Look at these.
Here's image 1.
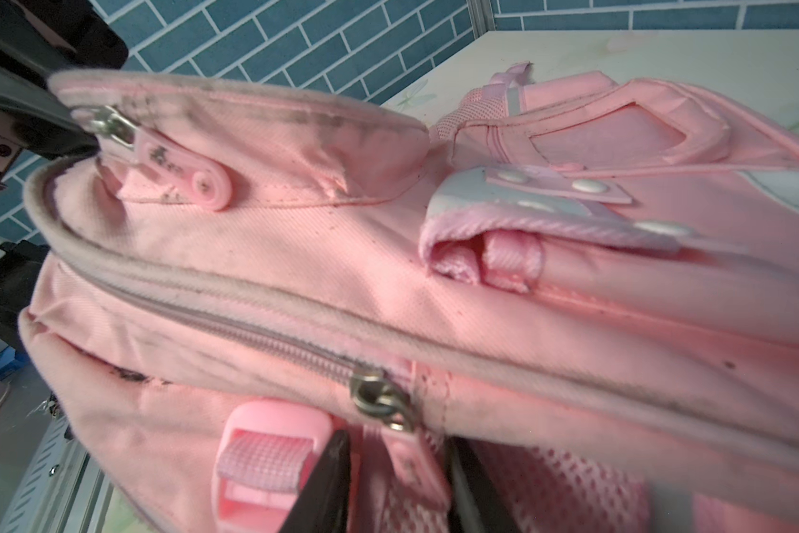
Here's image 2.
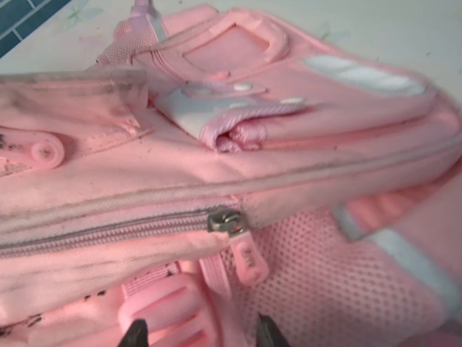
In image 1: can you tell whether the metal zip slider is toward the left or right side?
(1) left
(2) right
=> 1
